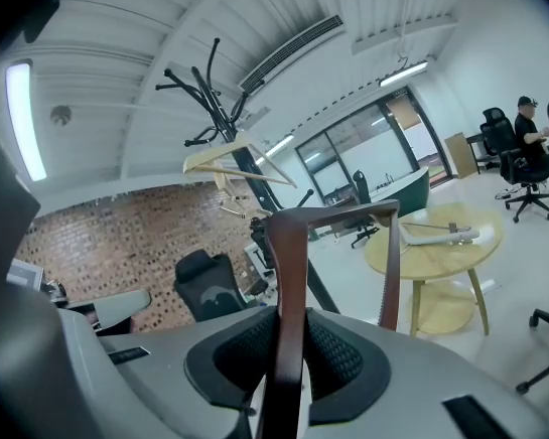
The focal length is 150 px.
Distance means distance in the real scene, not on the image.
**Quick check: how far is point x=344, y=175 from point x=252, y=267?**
5667 mm

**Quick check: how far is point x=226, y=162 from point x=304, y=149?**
3881 mm

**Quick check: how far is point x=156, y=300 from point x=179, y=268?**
2238 mm

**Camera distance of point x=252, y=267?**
5547 mm

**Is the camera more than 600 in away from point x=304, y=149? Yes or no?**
No

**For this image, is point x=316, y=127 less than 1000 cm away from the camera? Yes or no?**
Yes

